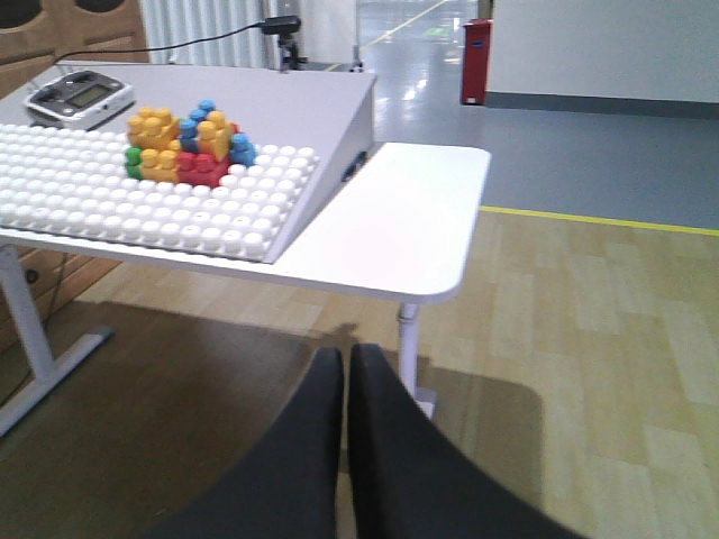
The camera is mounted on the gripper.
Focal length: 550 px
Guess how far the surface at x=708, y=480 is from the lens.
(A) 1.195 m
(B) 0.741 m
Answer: (A)
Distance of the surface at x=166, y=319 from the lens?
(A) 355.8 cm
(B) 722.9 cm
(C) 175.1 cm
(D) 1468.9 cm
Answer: (C)
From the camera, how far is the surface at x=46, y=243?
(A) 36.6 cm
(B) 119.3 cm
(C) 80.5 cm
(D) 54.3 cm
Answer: (C)
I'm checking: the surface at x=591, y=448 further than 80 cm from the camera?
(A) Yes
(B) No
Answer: (A)
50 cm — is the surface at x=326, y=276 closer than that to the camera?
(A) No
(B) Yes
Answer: (A)
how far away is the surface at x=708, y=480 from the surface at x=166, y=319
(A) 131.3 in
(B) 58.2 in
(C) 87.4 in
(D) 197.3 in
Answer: (B)
